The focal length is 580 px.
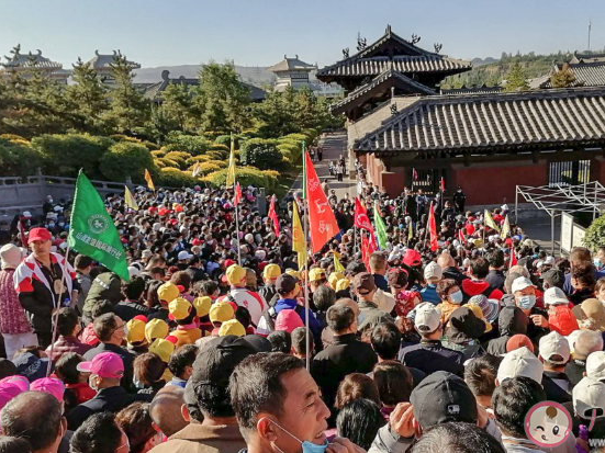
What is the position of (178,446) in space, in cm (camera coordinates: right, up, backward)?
(-55, -98, -257)

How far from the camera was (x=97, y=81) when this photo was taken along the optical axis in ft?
118

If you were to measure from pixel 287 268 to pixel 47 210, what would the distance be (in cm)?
1160

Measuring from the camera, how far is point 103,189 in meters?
23.7

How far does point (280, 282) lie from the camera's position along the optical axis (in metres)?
5.98

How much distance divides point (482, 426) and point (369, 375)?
1.06 m

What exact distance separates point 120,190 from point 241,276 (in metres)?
19.1

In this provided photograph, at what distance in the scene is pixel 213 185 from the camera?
83.1ft

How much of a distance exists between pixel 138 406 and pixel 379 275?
4.08 meters

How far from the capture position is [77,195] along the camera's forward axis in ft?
17.5

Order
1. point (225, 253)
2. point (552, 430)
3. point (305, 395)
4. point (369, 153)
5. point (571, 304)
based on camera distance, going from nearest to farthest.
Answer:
1. point (305, 395)
2. point (552, 430)
3. point (571, 304)
4. point (225, 253)
5. point (369, 153)

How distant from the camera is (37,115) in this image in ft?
96.2

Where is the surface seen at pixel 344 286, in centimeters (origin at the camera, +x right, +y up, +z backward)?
(49, -71, -680)

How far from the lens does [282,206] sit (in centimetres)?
2152

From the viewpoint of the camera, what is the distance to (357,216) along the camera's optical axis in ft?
33.2

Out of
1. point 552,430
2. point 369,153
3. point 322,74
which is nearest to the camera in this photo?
point 552,430

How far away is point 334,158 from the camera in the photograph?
41769 millimetres

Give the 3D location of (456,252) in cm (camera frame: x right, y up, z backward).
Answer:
(310, -53, -1152)

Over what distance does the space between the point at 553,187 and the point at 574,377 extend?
13881 millimetres

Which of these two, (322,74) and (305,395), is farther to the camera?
(322,74)

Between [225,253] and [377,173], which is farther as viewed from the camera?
[377,173]

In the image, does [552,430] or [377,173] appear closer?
[552,430]

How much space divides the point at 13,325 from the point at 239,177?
63.0 ft
